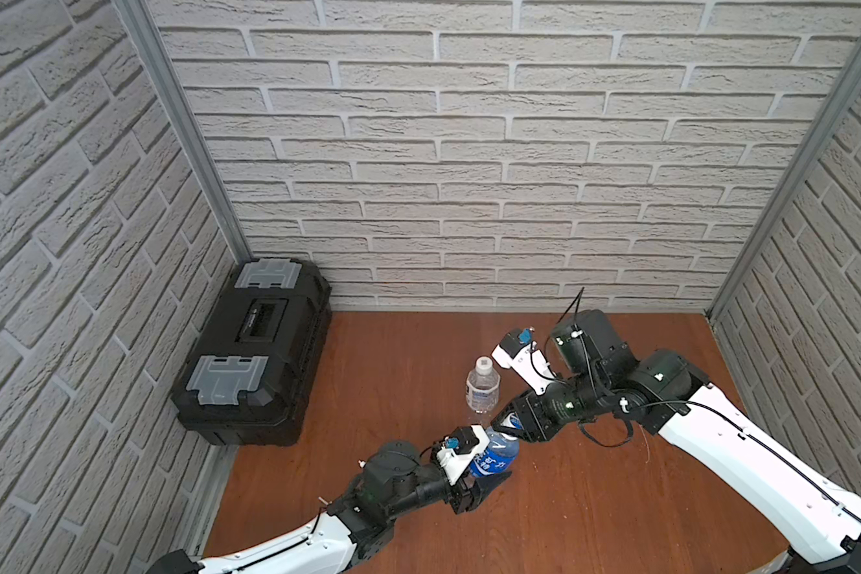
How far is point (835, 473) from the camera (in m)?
0.86
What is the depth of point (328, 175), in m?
0.98
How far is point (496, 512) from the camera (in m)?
0.90
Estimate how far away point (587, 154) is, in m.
0.95
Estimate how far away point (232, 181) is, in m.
0.99
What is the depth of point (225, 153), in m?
0.94
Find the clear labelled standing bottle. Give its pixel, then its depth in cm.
(483, 388), 87.1 cm
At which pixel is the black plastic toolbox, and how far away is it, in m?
(249, 377), 0.870 m
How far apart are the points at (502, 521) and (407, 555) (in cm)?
18.6
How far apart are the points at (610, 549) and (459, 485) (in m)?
0.37
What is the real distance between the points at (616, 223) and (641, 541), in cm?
68.0
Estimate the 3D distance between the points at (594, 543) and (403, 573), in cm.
34.8
